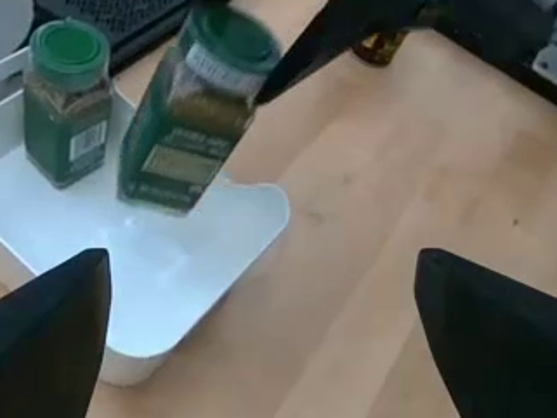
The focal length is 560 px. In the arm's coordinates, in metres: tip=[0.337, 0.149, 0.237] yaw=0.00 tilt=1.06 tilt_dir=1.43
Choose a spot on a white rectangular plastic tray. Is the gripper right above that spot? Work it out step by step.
White rectangular plastic tray: at (214, 257)
Going straight down, the gripper lands: below the picture
Gap right in the picture: about 0.048 m
Gap up in the picture: about 0.153 m
Picture right, in the arm's axes = (cos(yaw), sin(yaw)) = (cos(0.00), sin(0.00)) = (1.000, 0.000)
Picture up, in the arm's axes = (-sin(yaw), cos(yaw)) = (0.000, 1.000)
Move = gap right * picture right + gap up * picture up = 0.048 * (1.000, 0.000) + 0.153 * (0.000, 1.000) = (0.048, 0.153) m
New position = tip + move = (0.337, 0.149) + (0.048, 0.153) = (0.385, 0.302) m
Distance to move = sqrt(0.048^2 + 0.153^2) = 0.160 m
Lined up (within 0.02 m)? 0.160 >= 0.02, so no
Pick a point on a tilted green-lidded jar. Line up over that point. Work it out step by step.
Tilted green-lidded jar: at (196, 110)
Going straight down, the gripper lands: below the picture
Gap right in the picture: about 0.002 m
Gap up in the picture: about 0.127 m
Picture right, in the arm's axes = (cos(yaw), sin(yaw)) = (cos(0.00), sin(0.00)) = (1.000, 0.000)
Picture up, in the arm's axes = (-sin(yaw), cos(yaw)) = (0.000, 1.000)
Move = gap right * picture right + gap up * picture up = 0.002 * (1.000, 0.000) + 0.127 * (0.000, 1.000) = (0.002, 0.127) m
New position = tip + move = (0.337, 0.149) + (0.002, 0.127) = (0.339, 0.276) m
Distance to move = sqrt(0.002^2 + 0.127^2) = 0.127 m
Lined up before moving (within 0.02 m)? 0.127 >= 0.02, so no
